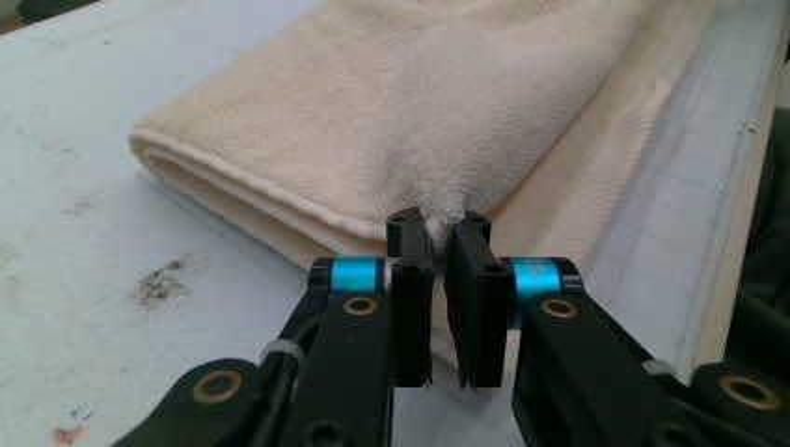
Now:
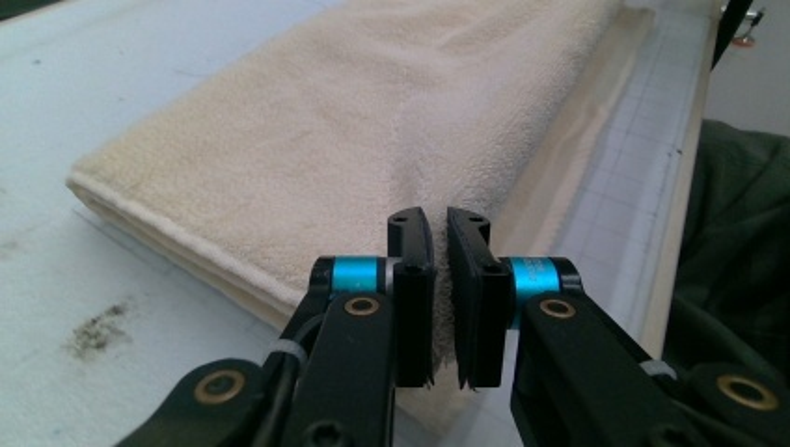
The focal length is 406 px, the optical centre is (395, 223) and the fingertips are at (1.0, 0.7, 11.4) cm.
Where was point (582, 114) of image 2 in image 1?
[642, 87]
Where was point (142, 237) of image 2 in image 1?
[198, 195]
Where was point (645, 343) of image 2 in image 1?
[708, 327]
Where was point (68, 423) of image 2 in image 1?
[133, 363]
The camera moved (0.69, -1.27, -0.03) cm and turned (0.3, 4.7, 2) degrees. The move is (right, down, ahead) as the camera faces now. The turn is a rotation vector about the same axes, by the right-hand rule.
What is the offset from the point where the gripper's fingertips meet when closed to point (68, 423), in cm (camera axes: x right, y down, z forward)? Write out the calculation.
Match in image 1: (133, 363)
Lens distortion: small
With the camera's turn undone = (133, 363) rotated by (-0.3, -4.7, -2) degrees = (88, 384)
Disparity in y = 384 - 423 = -39 px
Pixels from centre = 384 - 223 = 161 px
Depth = (focal length * move down - pixels from centre * move ahead) / disparity = (406 * (-1.27) - 161 * (-0.03)) / (-39) = (-515.62 - (-4.83)) / (-39) = -510.79 / (-39) = 13.1 cm
Right of the camera: about -10.7 cm
Down from the camera: about 6.5 cm
From the fingertips = (right, down, depth) - fingertips = (-10.7, 6.5, 13.1) - (1.0, 0.7, 11.4) = (-11.7, 5.8, 1.7) cm
Between the fingers? no
